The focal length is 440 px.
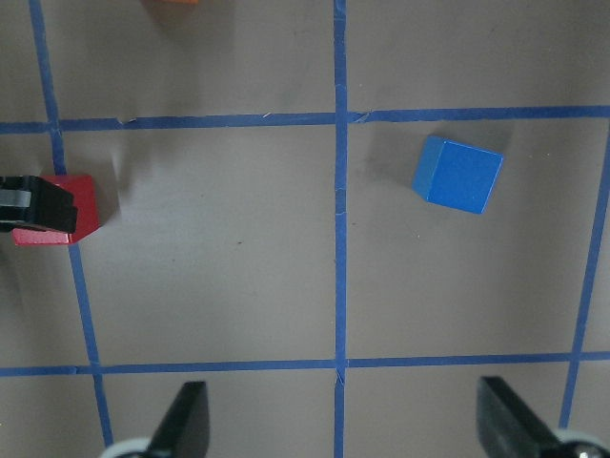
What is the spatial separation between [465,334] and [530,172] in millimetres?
166

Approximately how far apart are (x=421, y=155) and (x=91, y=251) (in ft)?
1.024

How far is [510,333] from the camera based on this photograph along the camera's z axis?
438mm

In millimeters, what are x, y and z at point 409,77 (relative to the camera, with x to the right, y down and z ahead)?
(85, -126, 369)

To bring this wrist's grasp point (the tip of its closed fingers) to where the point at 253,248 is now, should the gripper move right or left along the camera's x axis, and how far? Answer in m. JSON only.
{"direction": "left", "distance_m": 0.062}

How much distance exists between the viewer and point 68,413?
46.0 centimetres

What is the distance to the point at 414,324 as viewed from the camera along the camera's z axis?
17.10 inches

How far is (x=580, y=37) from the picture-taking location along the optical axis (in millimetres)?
361

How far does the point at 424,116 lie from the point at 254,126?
14.6 cm

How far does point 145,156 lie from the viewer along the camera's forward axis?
386 millimetres

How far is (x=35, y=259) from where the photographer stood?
412mm

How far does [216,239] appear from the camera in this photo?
408 mm

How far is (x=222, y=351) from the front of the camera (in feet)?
1.446

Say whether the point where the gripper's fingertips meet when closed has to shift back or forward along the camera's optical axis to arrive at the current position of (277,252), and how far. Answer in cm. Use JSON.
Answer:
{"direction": "forward", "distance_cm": 25.2}

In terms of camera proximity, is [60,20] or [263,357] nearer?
[60,20]

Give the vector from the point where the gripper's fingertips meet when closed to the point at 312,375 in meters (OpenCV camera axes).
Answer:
(-0.007, 0.090, 0.289)

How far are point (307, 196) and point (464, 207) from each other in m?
0.133

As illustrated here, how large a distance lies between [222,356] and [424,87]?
1.030ft

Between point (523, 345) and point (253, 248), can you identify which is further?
point (523, 345)

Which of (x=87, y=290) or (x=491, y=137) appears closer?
(x=491, y=137)

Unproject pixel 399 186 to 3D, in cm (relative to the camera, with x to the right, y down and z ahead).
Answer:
(8.3, -3.8, 39.5)

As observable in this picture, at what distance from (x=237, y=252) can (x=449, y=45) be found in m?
0.254

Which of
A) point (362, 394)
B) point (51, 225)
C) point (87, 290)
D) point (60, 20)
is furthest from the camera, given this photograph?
point (362, 394)

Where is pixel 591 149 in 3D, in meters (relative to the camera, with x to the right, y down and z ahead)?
(0.249, -0.070, 0.387)

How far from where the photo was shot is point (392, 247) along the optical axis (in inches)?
16.19

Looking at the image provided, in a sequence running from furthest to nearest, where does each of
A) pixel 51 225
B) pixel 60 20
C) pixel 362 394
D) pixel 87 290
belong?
1. pixel 362 394
2. pixel 87 290
3. pixel 60 20
4. pixel 51 225

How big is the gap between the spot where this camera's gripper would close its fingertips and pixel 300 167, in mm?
256
